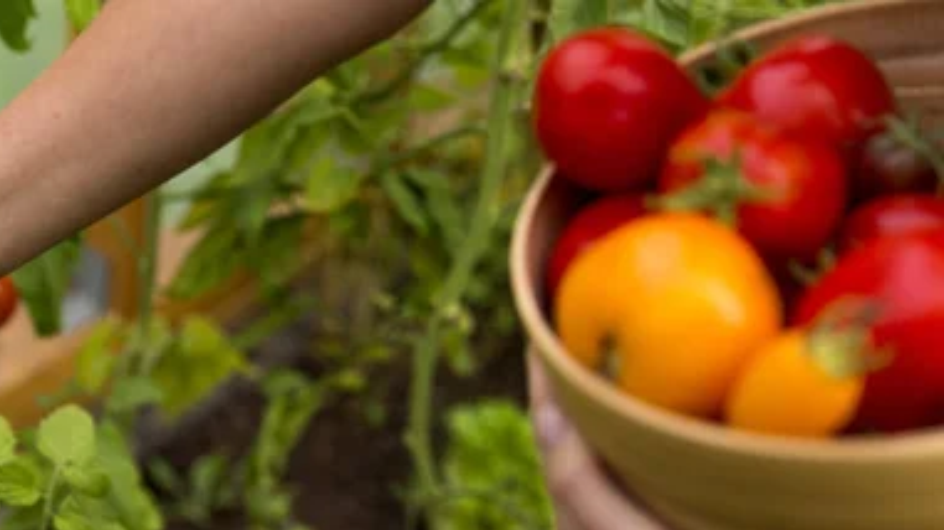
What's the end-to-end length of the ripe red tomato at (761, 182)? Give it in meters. Tip to tip, the ripe red tomato at (761, 182) measures about 0.07 m.
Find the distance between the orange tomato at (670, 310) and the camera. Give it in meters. From the viewpoint of this photo, the orange tomato at (670, 310) is 0.90 m away.
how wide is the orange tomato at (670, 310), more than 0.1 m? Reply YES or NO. NO
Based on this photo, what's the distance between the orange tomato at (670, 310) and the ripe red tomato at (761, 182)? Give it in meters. The orange tomato at (670, 310) and the ripe red tomato at (761, 182) are 0.07 m apart.
